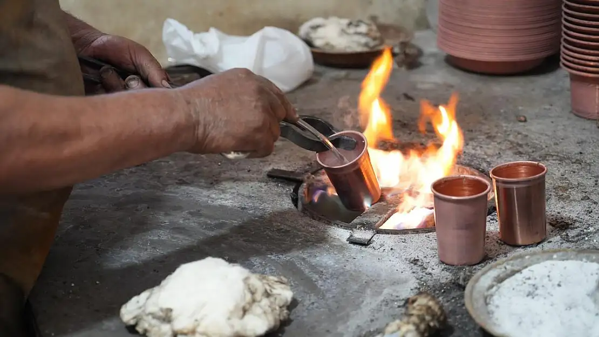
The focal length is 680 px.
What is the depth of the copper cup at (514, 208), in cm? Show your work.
Edge pixels: (518, 161), (518, 245)
Real span ≈ 24.3 cm
Apparent span = 245 - 161 = 84 px
Distance = focal length * real span / apparent span = 680 * 24.3 / 84 = 196.7 cm
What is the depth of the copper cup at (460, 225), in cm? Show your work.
Edge pixels: (460, 175), (460, 265)
Real span ≈ 25.0 cm
Apparent span = 265 - 175 = 90 px
Distance = focal length * real span / apparent span = 680 * 25.0 / 90 = 188.9 cm
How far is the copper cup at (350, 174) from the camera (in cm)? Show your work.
Edge pixels: (332, 135), (374, 204)
Real span ≈ 26.7 cm
Apparent span = sqrt((374 - 332)^2 + (204 - 135)^2) = 81 px
Distance = focal length * real span / apparent span = 680 * 26.7 / 81 = 224.1 cm
